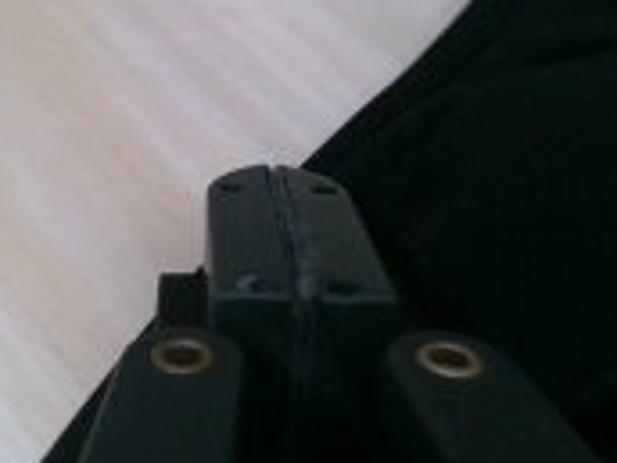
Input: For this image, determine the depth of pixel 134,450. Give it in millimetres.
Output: It's about 58 millimetres away.
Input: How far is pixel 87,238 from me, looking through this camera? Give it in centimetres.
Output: Close to 12.0 centimetres.
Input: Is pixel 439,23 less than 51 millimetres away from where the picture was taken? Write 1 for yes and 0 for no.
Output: 0
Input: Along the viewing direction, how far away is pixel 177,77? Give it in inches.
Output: Pixel 177,77 sits about 5.1 inches away.
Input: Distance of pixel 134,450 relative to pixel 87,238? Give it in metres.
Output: Looks like 0.067 metres.
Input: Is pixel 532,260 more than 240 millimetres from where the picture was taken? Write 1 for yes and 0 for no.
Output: 0
